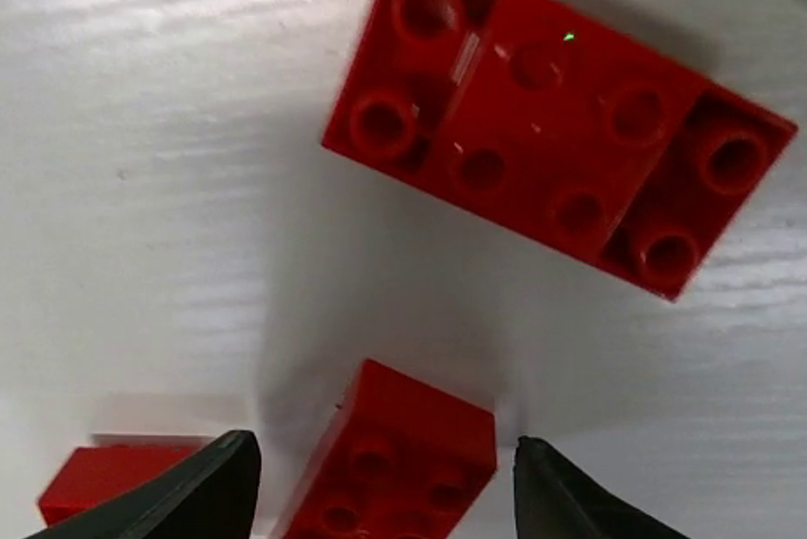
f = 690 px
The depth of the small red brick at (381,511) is 0.14 m.
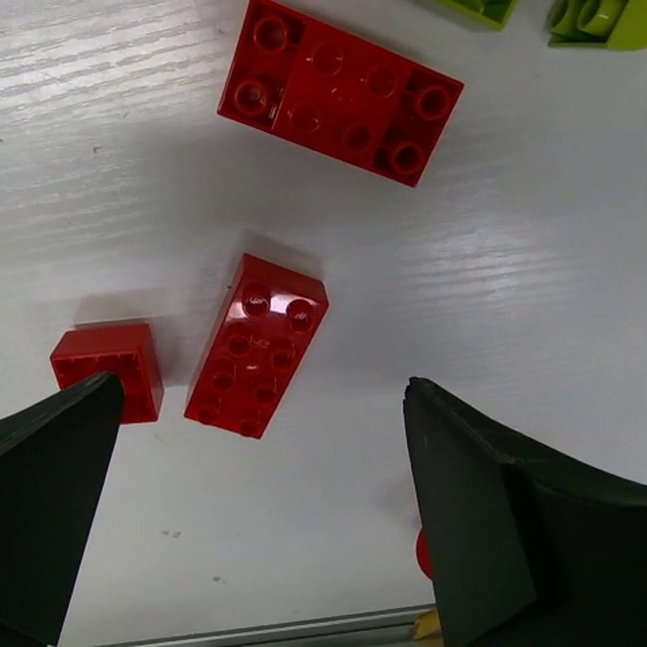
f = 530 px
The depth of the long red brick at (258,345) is 0.18 m.
